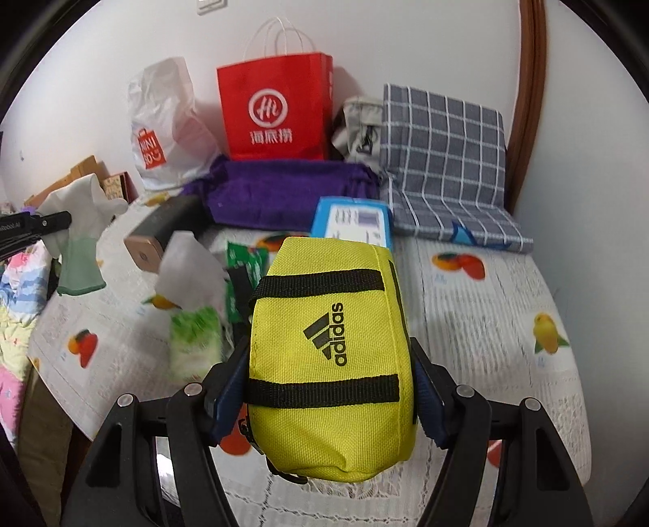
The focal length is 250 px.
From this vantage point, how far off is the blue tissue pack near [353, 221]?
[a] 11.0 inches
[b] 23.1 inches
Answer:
a
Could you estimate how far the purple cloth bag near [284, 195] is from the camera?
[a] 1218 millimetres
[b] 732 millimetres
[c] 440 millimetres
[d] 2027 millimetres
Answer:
c
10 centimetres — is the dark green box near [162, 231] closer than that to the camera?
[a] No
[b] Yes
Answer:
a
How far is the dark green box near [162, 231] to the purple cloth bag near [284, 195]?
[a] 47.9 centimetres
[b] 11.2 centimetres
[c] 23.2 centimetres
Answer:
c
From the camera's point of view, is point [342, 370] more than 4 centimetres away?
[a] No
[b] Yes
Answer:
b
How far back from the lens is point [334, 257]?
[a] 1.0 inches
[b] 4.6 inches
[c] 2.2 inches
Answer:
b
